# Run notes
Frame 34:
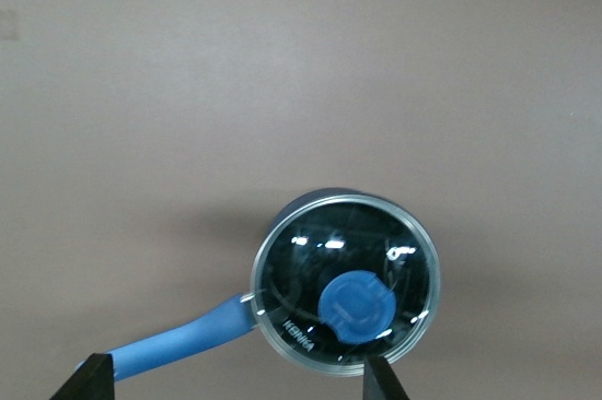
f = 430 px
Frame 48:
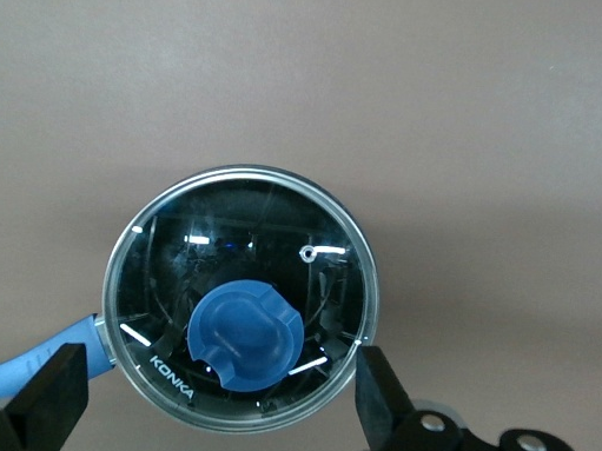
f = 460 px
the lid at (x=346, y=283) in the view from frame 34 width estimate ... 17cm
